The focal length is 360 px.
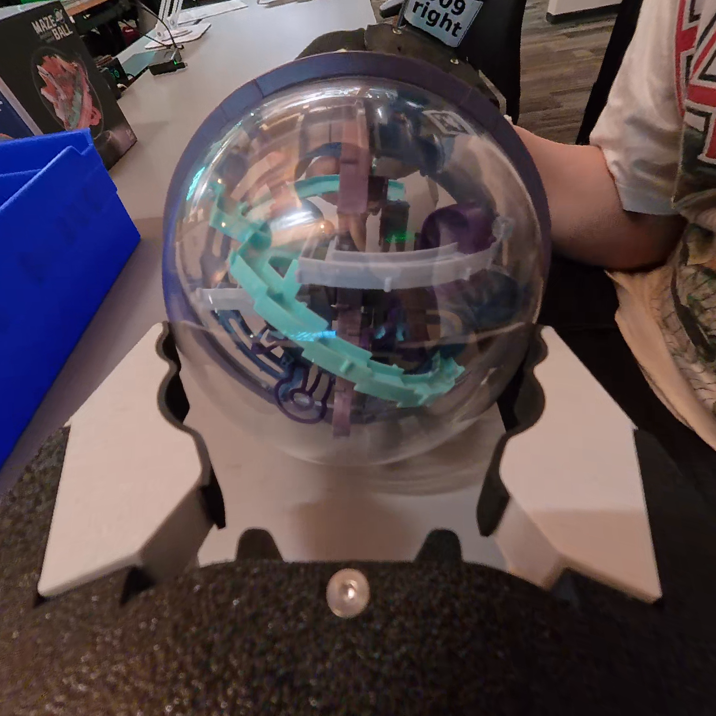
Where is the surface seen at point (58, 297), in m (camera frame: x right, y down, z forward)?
(-0.232, -0.047, 0.270)

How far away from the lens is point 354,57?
0.104m

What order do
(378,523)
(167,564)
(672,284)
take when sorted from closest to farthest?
1. (167,564)
2. (378,523)
3. (672,284)

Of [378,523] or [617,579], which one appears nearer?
[617,579]

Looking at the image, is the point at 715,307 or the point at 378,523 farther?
the point at 715,307

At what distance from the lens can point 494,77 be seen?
100.6 cm

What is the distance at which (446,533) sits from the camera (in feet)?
0.203

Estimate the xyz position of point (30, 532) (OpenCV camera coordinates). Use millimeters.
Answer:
(-56, 30, 61)

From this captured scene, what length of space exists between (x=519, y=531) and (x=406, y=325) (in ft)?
0.198

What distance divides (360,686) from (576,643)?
1.10 inches

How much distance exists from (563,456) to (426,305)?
0.173 feet

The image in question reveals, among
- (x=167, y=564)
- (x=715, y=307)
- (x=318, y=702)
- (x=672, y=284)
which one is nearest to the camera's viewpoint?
(x=318, y=702)

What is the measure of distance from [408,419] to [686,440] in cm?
24.5

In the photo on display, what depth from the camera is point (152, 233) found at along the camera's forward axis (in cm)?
38.1

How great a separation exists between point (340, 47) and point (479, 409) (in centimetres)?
20.8

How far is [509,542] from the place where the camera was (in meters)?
0.069

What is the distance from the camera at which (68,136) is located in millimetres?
299

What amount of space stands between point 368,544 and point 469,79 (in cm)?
27.1

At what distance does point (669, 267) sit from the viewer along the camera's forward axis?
11.93 inches

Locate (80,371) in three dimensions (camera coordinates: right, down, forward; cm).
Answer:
(-21.6, 1.0, 27.2)

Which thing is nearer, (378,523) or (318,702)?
(318,702)

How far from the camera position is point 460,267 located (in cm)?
10.6

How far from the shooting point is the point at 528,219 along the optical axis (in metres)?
0.114
